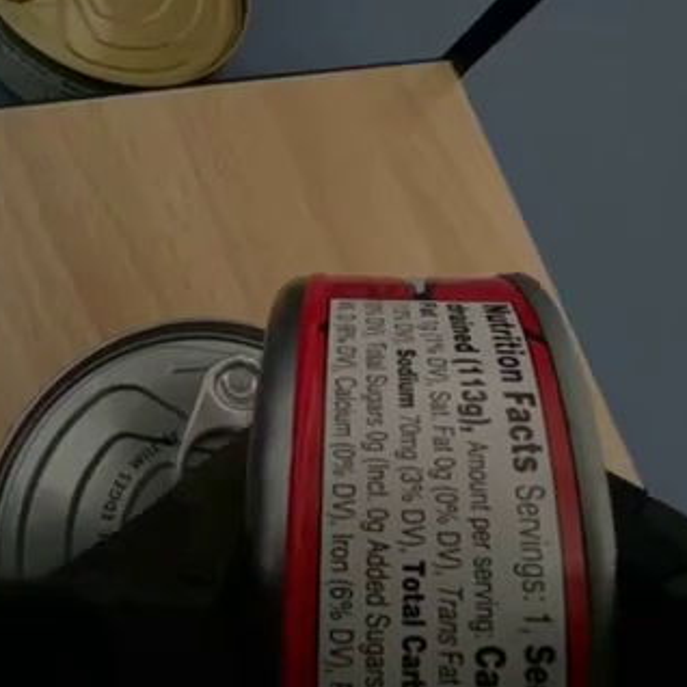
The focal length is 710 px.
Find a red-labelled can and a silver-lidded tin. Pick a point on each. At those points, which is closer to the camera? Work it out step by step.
Red-labelled can: at (433, 523), depth ~ 6.6 cm
Silver-lidded tin: at (102, 437), depth ~ 12.7 cm
Compare the depths: 6.6 < 12.7
Closer to the camera: red-labelled can
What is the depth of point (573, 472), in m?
0.069
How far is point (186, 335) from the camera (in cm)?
14.2
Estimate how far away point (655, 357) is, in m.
0.317
